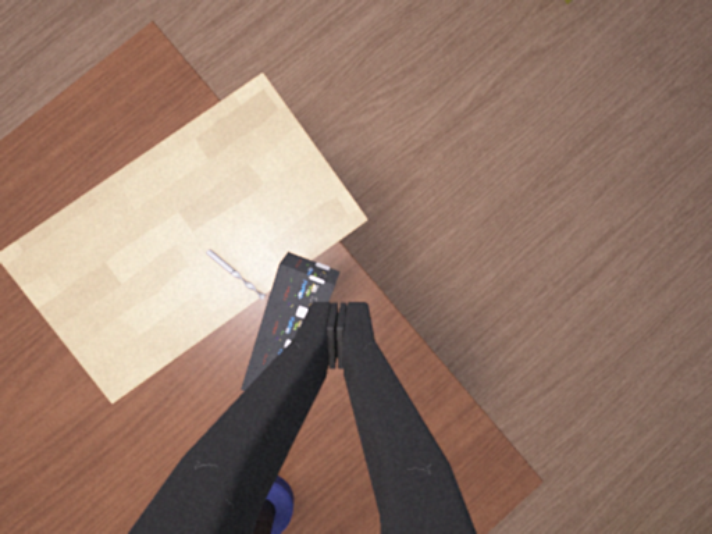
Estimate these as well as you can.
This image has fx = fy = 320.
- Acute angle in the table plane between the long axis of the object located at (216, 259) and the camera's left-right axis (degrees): 40 deg
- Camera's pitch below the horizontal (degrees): 86 deg
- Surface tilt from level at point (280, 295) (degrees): 27 deg
